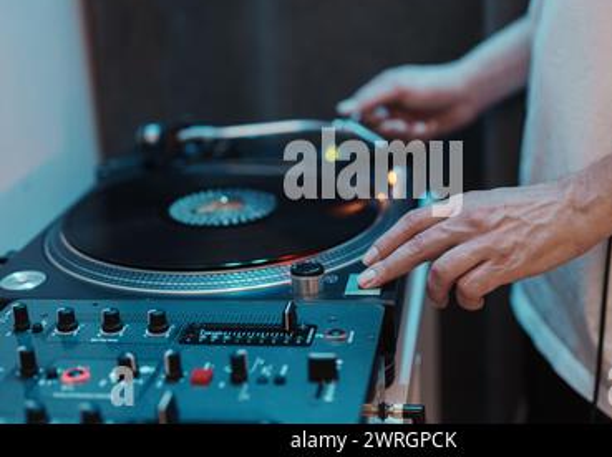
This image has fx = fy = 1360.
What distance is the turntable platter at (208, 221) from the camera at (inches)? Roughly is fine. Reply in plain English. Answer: The estimated depth of the turntable platter at (208, 221) from the camera is 52 in.
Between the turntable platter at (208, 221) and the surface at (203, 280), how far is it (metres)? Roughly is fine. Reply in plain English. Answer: The surface at (203, 280) and the turntable platter at (208, 221) sit about 0.14 m from each other.
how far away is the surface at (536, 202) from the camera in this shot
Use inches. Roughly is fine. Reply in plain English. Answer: In this image, the depth of the surface at (536, 202) is roughly 47 in.
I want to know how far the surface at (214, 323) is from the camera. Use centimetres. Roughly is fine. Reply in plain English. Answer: The surface at (214, 323) lies at roughly 112 cm from the camera.
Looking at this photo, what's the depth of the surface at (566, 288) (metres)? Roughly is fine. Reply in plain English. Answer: Measured from the camera, the surface at (566, 288) is 1.34 m away.
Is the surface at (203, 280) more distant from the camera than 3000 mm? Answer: no
